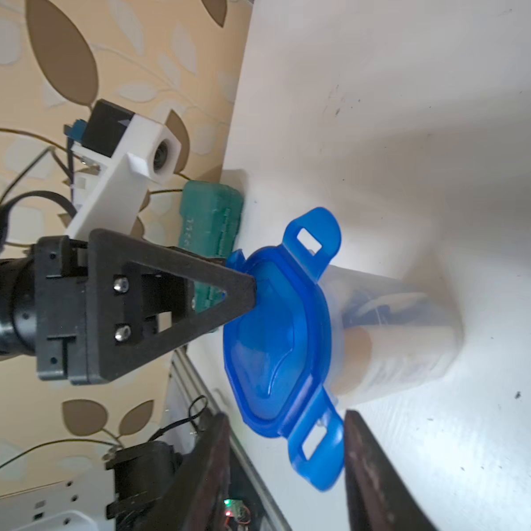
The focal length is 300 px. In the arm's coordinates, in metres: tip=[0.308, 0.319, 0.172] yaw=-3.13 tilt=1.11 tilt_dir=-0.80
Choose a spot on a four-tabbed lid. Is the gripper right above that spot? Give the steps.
Four-tabbed lid: pixel (273, 331)
Spot straight below the gripper: (493, 387)
Gap right in the image: about -0.047 m
Gap up in the image: about 0.031 m
Image right, in the arm's axes = (cos(yaw), sin(yaw)) = (cos(-3.13), sin(-3.13)) = (-1.000, -0.012)
Image up, in the arm's axes = (-sin(yaw), cos(yaw)) = (0.012, -1.000)
Move = gap right * image right + gap up * image up = -0.047 * (-1.000, -0.012) + 0.031 * (0.012, -1.000) = (0.047, -0.030) m
New position = tip + move = (0.308, 0.319) + (0.047, -0.030) = (0.355, 0.289) m
Distance to move = sqrt(0.047^2 + (-0.030)^2) = 0.056 m
Lined up (within 0.02 m)? 0.056 >= 0.02, so no
